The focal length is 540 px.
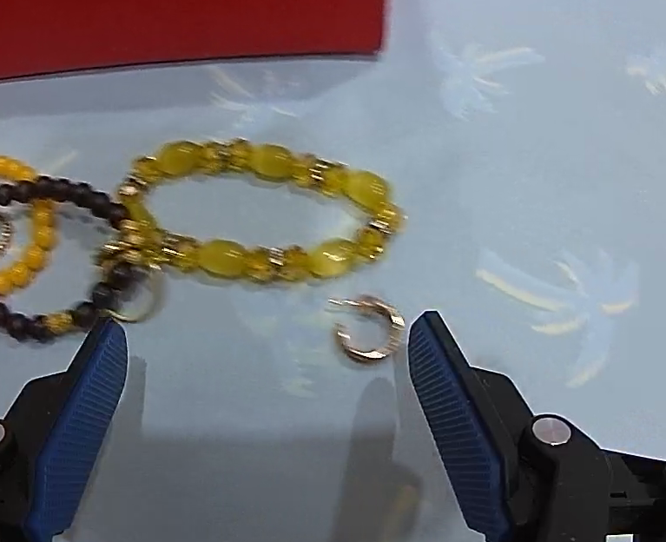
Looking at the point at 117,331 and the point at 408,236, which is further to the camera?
the point at 408,236

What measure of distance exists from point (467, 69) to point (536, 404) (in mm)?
120

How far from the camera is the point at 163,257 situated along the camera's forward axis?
15.2 centimetres

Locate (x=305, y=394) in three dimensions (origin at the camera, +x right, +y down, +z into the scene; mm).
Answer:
(-7, 32, 139)

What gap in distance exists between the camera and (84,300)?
0.150m

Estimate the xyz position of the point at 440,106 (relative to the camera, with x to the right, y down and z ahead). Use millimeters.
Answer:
(38, -55, 177)

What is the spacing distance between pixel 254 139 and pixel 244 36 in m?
0.040

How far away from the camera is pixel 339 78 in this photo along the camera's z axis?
183 mm

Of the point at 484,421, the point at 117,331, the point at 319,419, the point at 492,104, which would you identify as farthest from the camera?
the point at 492,104

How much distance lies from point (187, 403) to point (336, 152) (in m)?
0.090

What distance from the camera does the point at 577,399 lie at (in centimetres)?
13.5

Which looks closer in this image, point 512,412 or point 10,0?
point 512,412

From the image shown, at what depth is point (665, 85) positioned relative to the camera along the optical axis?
0.593ft

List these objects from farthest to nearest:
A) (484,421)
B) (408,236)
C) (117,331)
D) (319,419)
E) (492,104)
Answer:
(492,104)
(408,236)
(319,419)
(117,331)
(484,421)

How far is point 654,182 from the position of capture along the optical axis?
0.162 m

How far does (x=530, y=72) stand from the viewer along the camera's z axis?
18.4 cm

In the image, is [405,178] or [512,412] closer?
[512,412]

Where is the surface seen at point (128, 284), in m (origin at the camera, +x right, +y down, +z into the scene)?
(-0.057, 0.005, 0.145)

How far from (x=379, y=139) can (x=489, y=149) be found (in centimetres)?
3.7

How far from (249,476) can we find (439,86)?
5.54 inches

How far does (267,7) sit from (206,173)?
2.36 inches

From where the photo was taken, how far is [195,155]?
16.6 centimetres

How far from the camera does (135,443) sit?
0.133 meters
